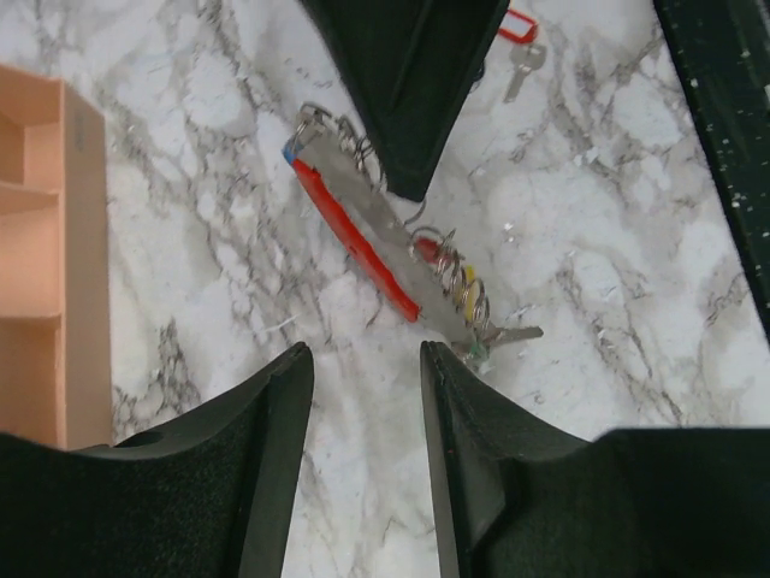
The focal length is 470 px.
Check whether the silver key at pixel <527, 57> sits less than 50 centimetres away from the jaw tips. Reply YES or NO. YES
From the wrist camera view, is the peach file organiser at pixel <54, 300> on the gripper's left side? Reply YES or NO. YES
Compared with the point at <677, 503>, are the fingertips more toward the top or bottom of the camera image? top
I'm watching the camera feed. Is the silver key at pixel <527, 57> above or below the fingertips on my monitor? above
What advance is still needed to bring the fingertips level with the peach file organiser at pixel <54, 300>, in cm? around 11.0 centimetres
